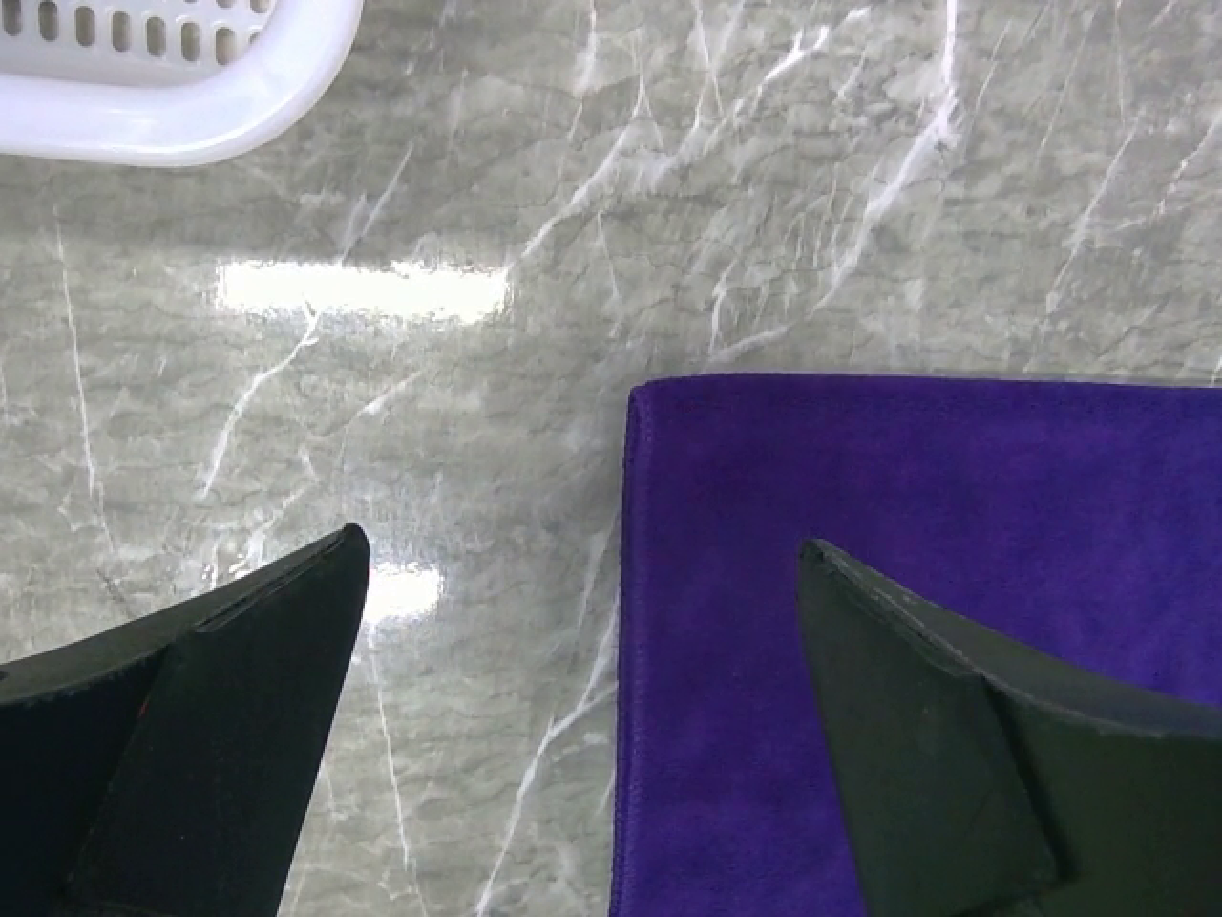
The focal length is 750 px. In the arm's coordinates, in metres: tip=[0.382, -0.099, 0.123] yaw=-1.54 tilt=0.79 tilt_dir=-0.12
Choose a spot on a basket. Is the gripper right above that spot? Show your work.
Basket: at (172, 100)
Spot straight below the gripper: (546, 481)
Error right in the image: about -0.073 m
Error up in the image: about 0.082 m
Image right, in the arm's axes = (cos(yaw), sin(yaw)) = (cos(-1.54), sin(-1.54)) = (0.031, -1.000)
Image up, in the arm's axes = (-sin(yaw), cos(yaw)) = (1.000, 0.031)
Move = error right * image right + error up * image up = -0.073 * (0.031, -1.000) + 0.082 * (1.000, 0.031) = (0.080, 0.076) m
New position = tip + move = (0.382, -0.099) + (0.080, 0.076) = (0.462, -0.023) m
Length of the move = sqrt(0.080^2 + 0.076^2) = 0.110 m
Lined up (within 0.02 m)? 0.110 >= 0.02, so no
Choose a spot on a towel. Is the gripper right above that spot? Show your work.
Towel: at (1051, 511)
Spot straight below the gripper: (546, 481)
Error right in the image: about 0.185 m
Error up in the image: about -0.012 m
Image right, in the arm's axes = (cos(yaw), sin(yaw)) = (cos(-1.54), sin(-1.54)) = (0.031, -1.000)
Image up, in the arm's axes = (-sin(yaw), cos(yaw)) = (1.000, 0.031)
Move = error right * image right + error up * image up = 0.185 * (0.031, -1.000) + (-0.012) * (1.000, 0.031) = (-0.006, -0.185) m
New position = tip + move = (0.382, -0.099) + (-0.006, -0.185) = (0.376, -0.284) m
Length of the move = sqrt((-0.006)^2 + (-0.185)^2) = 0.185 m
Lined up (within 0.02 m)? 0.185 >= 0.02, so no
